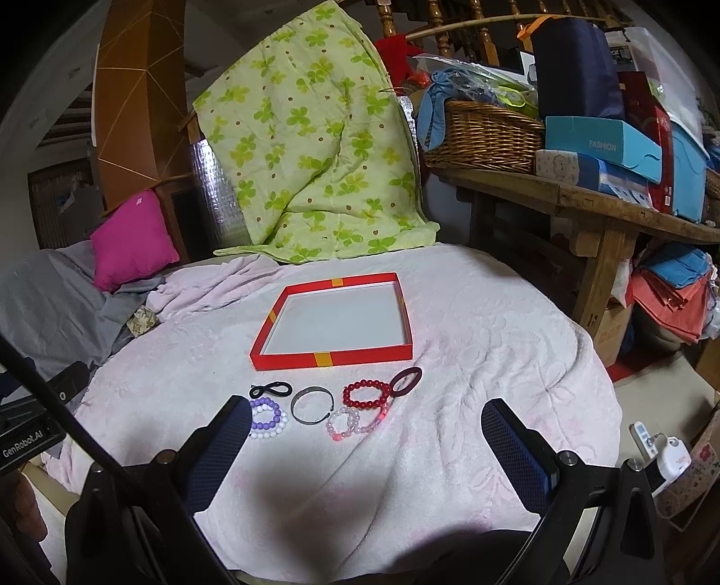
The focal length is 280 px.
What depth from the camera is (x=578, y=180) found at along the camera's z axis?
0.441m

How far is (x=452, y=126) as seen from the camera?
63.5 centimetres

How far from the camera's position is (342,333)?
1.623 ft

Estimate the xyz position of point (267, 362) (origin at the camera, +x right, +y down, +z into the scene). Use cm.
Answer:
(-15.8, 7.4, 42.3)

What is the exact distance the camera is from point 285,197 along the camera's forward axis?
0.979 metres

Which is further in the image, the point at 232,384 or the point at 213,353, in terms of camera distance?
the point at 213,353

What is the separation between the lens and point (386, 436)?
31.0 cm

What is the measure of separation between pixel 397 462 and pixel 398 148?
3.525 ft

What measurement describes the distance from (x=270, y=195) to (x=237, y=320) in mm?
618

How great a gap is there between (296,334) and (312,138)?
82.5cm

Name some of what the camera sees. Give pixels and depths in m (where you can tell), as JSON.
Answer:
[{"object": "red bead bracelet", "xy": [366, 393]}, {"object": "shallow red tray", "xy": [331, 358], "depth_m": 0.415}, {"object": "metal bangle", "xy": [312, 405]}, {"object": "wooden bench", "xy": [585, 203], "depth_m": 0.348}, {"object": "dark hair tie", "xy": [406, 380]}, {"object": "wicker basket", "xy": [482, 135], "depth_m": 0.612}]

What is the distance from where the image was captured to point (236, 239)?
1.154 metres

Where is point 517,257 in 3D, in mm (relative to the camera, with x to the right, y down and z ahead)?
(601, -235, 954)

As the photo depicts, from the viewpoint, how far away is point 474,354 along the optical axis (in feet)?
1.353

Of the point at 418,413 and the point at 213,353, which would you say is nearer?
the point at 418,413

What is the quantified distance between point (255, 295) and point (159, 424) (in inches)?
17.71

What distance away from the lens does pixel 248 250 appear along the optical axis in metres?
0.893

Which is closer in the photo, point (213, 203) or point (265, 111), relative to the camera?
point (265, 111)
